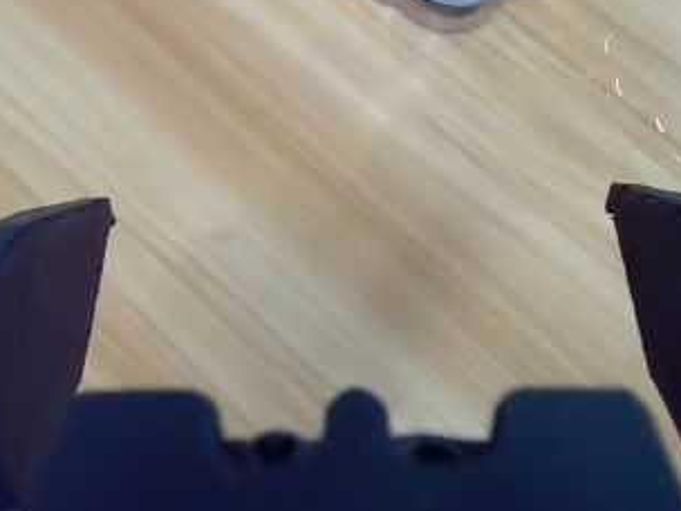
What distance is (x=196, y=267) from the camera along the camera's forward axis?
33.2cm

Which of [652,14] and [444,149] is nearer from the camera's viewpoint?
[444,149]

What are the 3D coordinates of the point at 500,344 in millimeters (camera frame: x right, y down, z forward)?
(79, 44, 328)

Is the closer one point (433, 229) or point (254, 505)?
point (254, 505)

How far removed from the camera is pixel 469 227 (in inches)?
13.47

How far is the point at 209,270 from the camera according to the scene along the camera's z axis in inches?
13.06

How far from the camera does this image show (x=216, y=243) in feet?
1.10

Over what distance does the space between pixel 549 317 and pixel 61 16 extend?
1.006 ft

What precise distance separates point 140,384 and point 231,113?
14.6cm

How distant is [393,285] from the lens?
1.093 feet

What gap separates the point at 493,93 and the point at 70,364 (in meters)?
0.31

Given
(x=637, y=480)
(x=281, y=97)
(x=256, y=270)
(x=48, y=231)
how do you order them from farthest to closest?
(x=281, y=97)
(x=256, y=270)
(x=48, y=231)
(x=637, y=480)

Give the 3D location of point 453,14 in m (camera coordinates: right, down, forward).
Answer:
(0.062, -0.132, 0.358)

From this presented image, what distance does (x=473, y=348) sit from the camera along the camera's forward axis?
0.33 metres

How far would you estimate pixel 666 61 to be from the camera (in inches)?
14.58

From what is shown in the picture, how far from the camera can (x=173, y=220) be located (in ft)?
1.11

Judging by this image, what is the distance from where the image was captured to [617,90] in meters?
0.36

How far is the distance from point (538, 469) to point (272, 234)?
11.53 inches

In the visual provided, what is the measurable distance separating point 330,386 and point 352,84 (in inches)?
6.38

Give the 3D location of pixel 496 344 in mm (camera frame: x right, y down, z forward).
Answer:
(77, 44, 328)

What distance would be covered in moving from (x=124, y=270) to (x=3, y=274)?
253mm

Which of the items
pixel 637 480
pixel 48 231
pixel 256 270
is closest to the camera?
pixel 637 480
